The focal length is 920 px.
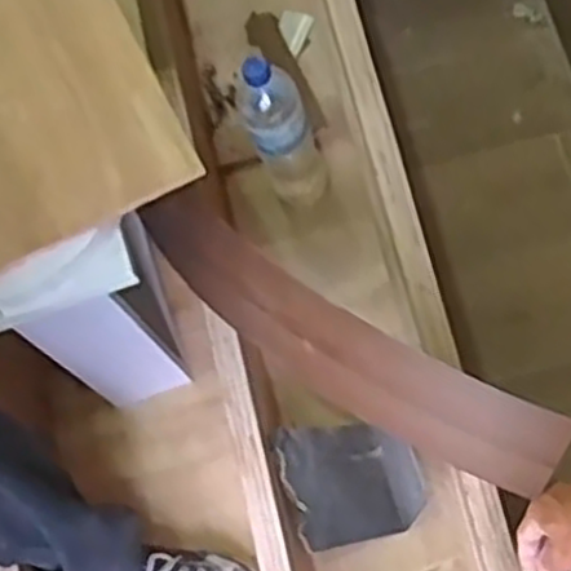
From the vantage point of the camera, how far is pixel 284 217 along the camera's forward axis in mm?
1351

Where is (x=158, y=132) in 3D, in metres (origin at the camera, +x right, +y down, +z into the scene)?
(-0.123, -0.148, 0.998)

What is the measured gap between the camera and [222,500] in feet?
4.076

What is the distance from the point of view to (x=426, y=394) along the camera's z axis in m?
0.977

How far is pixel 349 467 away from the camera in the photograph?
1152 millimetres

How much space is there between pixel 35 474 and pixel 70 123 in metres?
0.362

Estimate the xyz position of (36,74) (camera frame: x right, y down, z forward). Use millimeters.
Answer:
(-249, -209, 1051)

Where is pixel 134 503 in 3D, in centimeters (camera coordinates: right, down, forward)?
(-19.7, 29.0, 123.2)

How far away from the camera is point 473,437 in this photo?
3.202 ft

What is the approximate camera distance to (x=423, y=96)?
5.319ft

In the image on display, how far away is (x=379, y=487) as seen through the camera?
1.155 meters

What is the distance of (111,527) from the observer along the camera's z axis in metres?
0.972

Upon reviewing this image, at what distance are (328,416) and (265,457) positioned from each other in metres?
0.171

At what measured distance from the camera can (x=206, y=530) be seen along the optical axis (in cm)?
118.8
